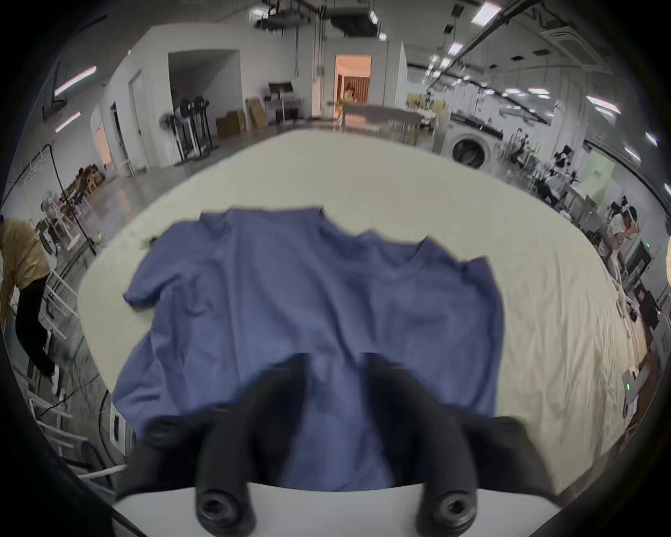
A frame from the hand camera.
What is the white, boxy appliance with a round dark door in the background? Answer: A front-loading washing machine
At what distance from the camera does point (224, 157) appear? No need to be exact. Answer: about 95 in
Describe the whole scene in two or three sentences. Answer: A blue-purple T-shirt lies spread out on a table with a pale cream covering, with dark gripper parts reaching over it from the bottom of the view. Behind the table is a large white-walled workshop or lab with ceiling lights, a front-loading washing machine and assorted equipment. A person stands at the left edge, and other people are at the right side of the room.
